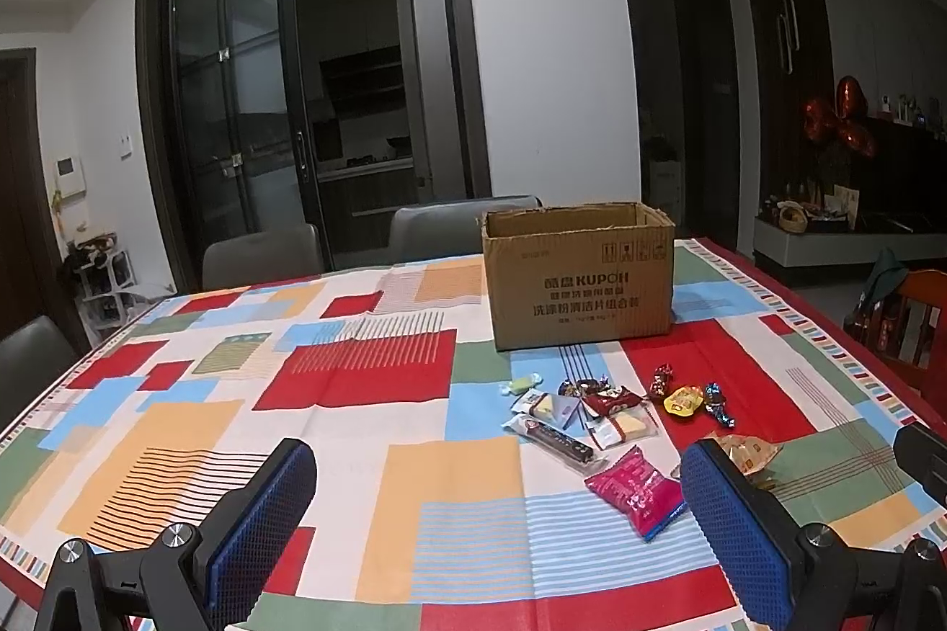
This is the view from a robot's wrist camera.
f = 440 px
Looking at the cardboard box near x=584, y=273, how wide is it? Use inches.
9.1 in
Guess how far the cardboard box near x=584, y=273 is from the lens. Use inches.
20.5 in
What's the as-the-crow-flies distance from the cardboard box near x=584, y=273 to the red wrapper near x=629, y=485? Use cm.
27.4 cm
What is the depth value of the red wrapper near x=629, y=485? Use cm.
31.8 cm
